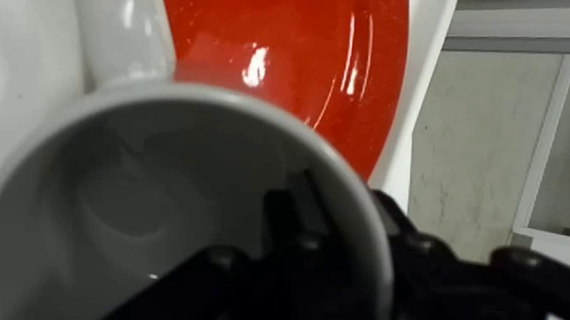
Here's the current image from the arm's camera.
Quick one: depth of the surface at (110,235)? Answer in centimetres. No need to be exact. 19
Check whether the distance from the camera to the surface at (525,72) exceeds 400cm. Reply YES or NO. NO
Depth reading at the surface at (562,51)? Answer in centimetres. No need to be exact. 174
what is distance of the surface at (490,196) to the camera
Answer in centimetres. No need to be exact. 289
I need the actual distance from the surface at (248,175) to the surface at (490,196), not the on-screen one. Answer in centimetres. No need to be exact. 287
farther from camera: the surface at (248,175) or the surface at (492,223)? surface at (492,223)
